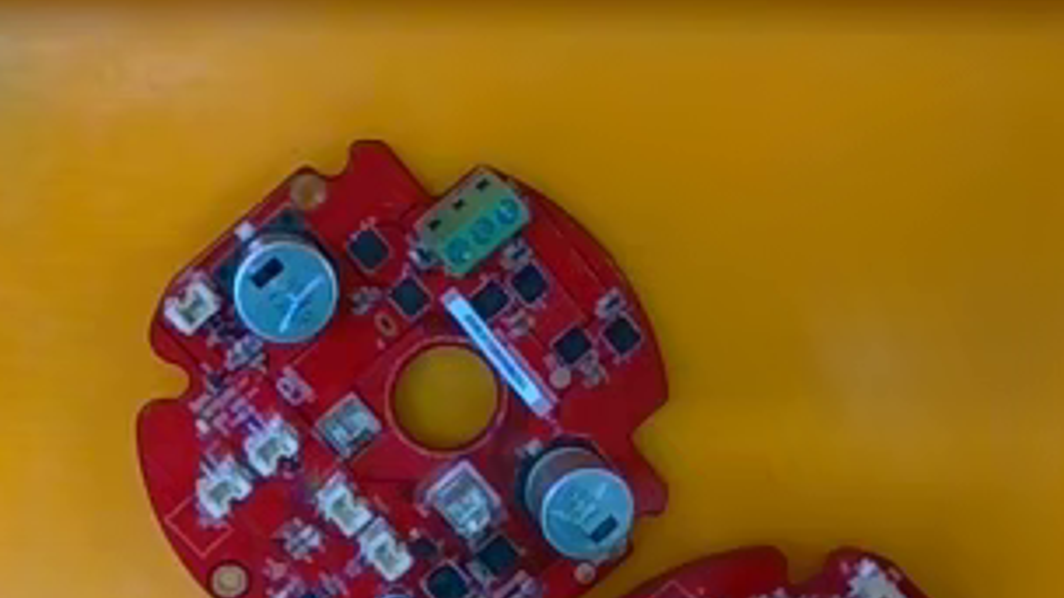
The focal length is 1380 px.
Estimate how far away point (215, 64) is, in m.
0.225
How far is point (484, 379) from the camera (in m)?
0.243
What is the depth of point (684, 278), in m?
0.241
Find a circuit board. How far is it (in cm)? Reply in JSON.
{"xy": [285, 463], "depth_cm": 23.7}
